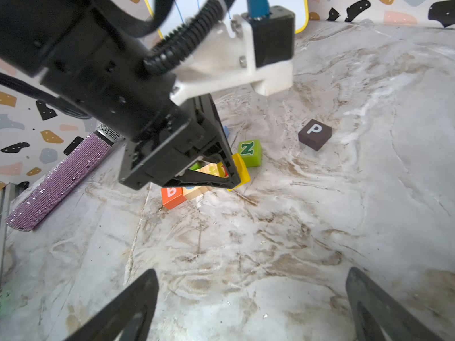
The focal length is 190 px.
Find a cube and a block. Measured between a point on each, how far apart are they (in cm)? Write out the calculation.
Cube: pixel (172, 193), depth ≈ 25.3 cm
Block: pixel (316, 133), depth ≈ 23.5 cm
Difference in the image plane ≈ 19.9 cm
Depth difference = 25.3 - 23.5 = 1.8 cm
Distance = √(difference in the image plane² + depth difference²) = √(19.9² + 1.8²) = 20.0 cm
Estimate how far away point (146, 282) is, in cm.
8.5
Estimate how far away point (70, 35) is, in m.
0.09
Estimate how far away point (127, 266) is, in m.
0.23
